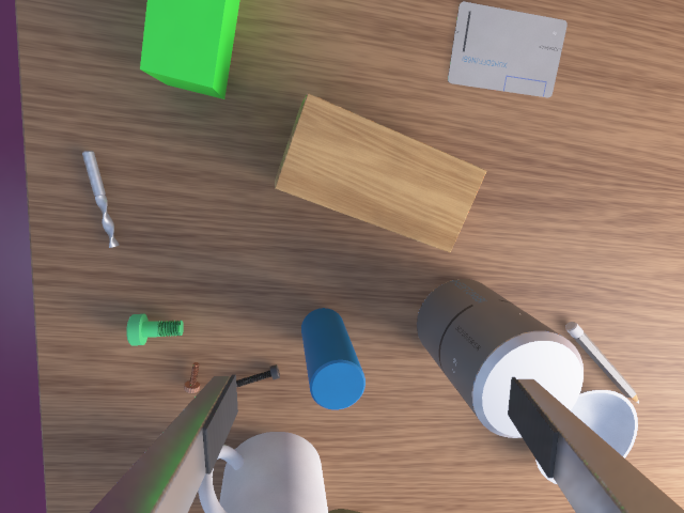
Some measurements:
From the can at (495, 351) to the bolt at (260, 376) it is 7.3 inches.
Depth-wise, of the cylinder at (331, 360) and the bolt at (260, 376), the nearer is the cylinder.
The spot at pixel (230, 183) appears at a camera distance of 11.6 inches.
